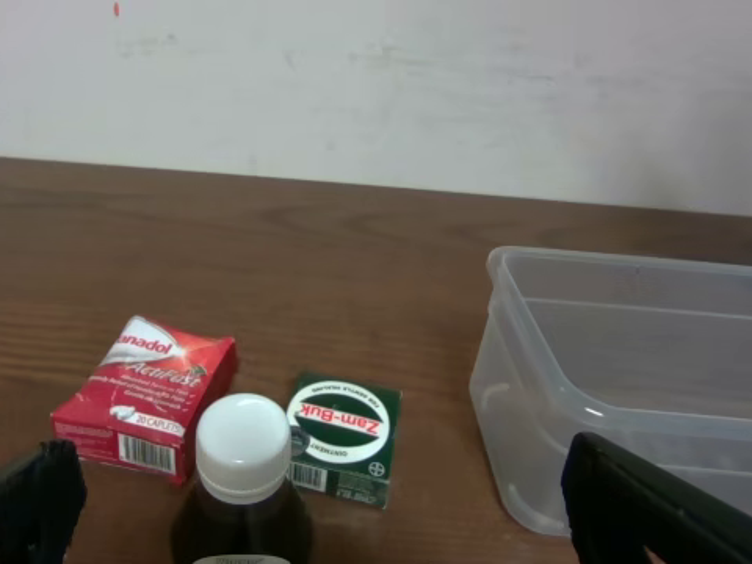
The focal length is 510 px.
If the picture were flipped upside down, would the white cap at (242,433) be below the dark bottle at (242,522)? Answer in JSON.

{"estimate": "yes"}

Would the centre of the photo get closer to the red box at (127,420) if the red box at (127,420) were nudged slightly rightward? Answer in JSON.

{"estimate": "yes"}

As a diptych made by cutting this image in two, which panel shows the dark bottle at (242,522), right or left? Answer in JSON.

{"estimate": "left"}

